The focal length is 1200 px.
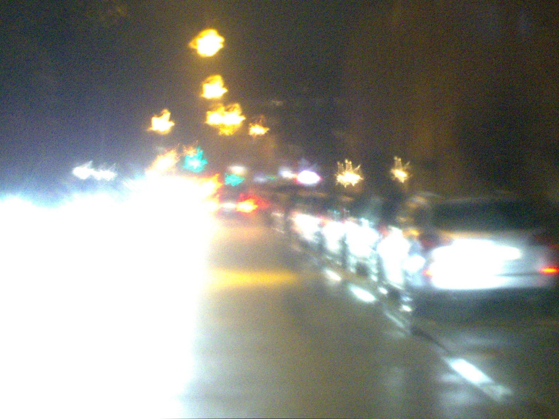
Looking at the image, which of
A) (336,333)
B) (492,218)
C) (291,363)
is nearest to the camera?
(291,363)

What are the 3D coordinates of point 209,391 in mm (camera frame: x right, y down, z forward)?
(-527, 1362, 8990)

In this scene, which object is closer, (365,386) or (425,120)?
(365,386)

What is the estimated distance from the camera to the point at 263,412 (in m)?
8.29

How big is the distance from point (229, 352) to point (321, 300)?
17.0 feet

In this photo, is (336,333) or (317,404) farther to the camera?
(336,333)

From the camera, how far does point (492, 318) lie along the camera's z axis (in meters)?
13.6

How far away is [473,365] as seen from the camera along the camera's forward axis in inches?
531

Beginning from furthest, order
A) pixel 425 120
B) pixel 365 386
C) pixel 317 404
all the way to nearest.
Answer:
pixel 425 120 → pixel 365 386 → pixel 317 404

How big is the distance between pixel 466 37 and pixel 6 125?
68.1 feet

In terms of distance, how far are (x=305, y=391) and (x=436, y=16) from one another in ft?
196

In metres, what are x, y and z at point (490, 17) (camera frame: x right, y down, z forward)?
(9.31, -8.42, 53.06)

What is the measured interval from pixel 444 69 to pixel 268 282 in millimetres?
45514

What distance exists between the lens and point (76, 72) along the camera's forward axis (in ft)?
171

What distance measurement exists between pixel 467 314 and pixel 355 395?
501 centimetres

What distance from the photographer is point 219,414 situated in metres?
8.08

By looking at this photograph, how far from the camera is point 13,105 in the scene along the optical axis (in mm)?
51590

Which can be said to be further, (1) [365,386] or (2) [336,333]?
(2) [336,333]

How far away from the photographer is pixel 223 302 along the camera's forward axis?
1656 cm

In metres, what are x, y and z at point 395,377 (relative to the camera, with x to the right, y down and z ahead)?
(0.96, 1.38, 9.90)

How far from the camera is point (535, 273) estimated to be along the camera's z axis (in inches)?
534

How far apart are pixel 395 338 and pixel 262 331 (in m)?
1.48

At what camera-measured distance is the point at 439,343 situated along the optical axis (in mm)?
11687
